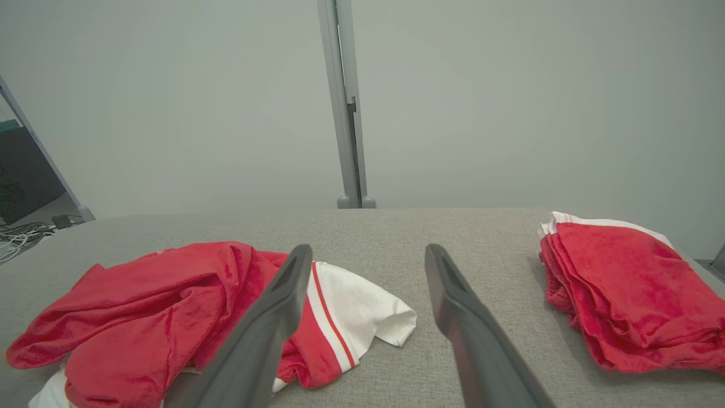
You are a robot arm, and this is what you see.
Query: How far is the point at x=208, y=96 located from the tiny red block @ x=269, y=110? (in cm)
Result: not in view
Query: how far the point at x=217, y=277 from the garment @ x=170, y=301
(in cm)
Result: 4.6 centimetres
